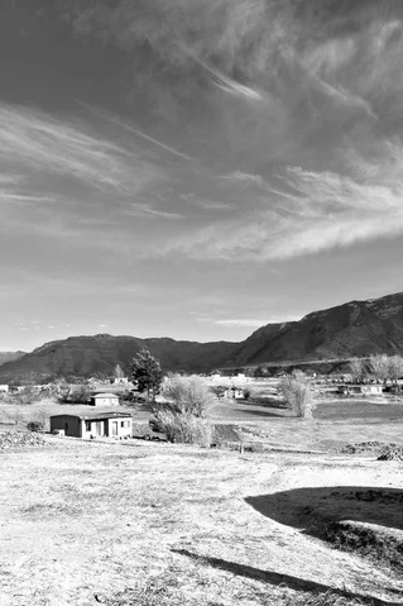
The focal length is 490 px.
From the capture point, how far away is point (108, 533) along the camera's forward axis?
11.0 metres

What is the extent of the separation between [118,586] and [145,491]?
873cm

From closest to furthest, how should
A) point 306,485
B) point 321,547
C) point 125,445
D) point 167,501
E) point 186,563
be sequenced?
point 186,563
point 321,547
point 167,501
point 306,485
point 125,445

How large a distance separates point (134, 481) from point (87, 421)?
92.2 ft

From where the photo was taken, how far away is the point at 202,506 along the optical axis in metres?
14.0

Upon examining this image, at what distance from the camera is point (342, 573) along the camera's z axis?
878 centimetres

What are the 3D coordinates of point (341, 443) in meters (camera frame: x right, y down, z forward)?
(14.11, 14.27, 48.46)

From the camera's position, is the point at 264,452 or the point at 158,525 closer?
the point at 158,525

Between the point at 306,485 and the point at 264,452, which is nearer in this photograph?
the point at 306,485

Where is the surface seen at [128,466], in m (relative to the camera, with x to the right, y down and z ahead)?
(-3.27, 7.36, 21.78)

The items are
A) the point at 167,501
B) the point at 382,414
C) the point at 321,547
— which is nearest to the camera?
the point at 321,547

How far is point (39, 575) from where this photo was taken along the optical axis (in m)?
8.09

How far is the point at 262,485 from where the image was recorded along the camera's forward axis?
700 inches

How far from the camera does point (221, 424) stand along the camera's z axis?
5735 cm

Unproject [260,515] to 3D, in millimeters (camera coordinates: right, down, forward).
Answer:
(1668, 6003, 13511)

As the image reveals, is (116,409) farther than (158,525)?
Yes

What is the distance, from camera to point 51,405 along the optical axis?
76.7 metres

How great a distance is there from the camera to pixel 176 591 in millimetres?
7466

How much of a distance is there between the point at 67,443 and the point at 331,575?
26.7 metres

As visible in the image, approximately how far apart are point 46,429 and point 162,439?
1579 centimetres

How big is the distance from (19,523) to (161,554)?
4.43 metres

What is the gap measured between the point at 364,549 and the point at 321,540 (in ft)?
4.08

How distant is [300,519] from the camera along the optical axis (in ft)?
43.7
